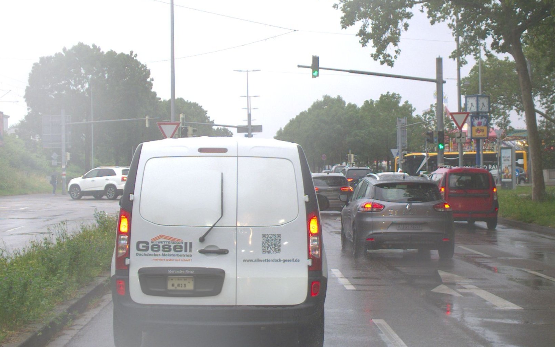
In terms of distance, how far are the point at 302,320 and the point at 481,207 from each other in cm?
2186

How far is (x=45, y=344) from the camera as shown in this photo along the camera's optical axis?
31.1 ft

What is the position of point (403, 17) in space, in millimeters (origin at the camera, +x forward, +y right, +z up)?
(42076, 4540, 5541)

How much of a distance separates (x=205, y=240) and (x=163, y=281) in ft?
1.48

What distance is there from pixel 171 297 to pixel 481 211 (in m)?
22.1

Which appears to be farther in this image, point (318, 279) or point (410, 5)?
point (410, 5)

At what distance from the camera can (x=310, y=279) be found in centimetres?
890

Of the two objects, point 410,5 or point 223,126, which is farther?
point 410,5

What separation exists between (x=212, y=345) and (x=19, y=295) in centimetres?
187

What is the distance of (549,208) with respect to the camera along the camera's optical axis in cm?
3326

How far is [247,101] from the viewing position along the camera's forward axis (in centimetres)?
892

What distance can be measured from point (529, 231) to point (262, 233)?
85.6ft

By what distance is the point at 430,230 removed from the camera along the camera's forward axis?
19.2 metres

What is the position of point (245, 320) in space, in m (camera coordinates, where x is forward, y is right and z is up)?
(8.77, -0.24, -1.10)

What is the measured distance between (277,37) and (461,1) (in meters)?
33.0

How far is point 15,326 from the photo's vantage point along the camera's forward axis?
31.6ft

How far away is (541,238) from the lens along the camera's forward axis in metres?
33.8

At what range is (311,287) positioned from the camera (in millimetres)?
8886

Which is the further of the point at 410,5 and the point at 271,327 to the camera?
the point at 410,5

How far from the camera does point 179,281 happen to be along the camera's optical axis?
29.1 feet

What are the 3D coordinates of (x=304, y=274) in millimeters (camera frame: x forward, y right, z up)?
(8899, 206, -764)
